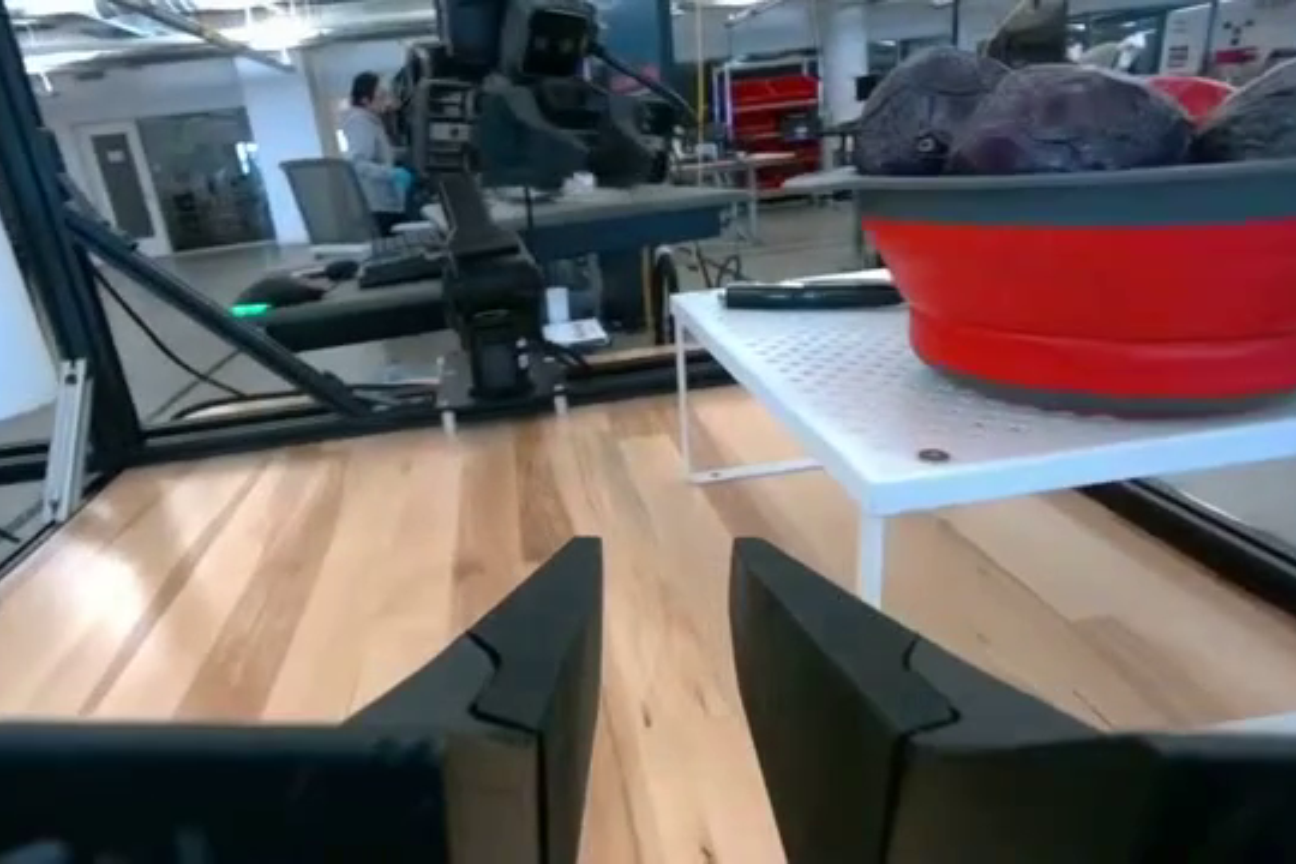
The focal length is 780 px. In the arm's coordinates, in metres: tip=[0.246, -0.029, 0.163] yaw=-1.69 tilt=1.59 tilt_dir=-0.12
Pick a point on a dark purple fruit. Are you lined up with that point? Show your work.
Dark purple fruit: at (1069, 118)
Going straight down, the gripper lands: below the picture
Gap right in the picture ≈ 0.128 m
Gap up in the picture ≈ 0.136 m
Picture right, in the arm's axes = (cos(yaw), sin(yaw)) = (cos(-1.69), sin(-1.69)) = (-0.119, -0.993)
Picture up, in the arm's axes = (-sin(yaw), cos(yaw)) = (0.993, -0.119)
Move = gap right × picture right + gap up × picture up = 0.128 × (-0.119, -0.993) + 0.136 × (0.993, -0.119) = (0.120, -0.143) m
Goal = tip + move = (0.246, -0.029) + (0.120, -0.143) = (0.366, -0.172) m
Length of the move = √(0.120² + (-0.143)²) = 0.187 m
Lined up (within 0.02 m)? 0.187 ≥ 0.02, so no
